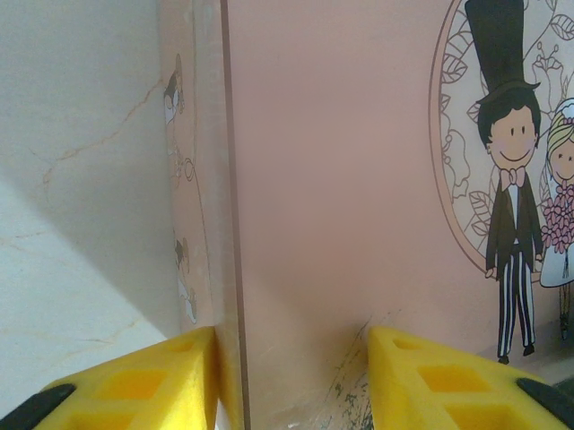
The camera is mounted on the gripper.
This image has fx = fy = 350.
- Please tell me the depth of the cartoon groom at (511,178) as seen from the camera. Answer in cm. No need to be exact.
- roughly 11 cm
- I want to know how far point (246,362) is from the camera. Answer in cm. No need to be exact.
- roughly 8 cm
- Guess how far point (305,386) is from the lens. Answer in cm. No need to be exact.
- roughly 9 cm
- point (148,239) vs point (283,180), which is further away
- point (148,239)
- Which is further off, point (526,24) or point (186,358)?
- point (526,24)
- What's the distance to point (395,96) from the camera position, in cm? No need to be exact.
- roughly 9 cm
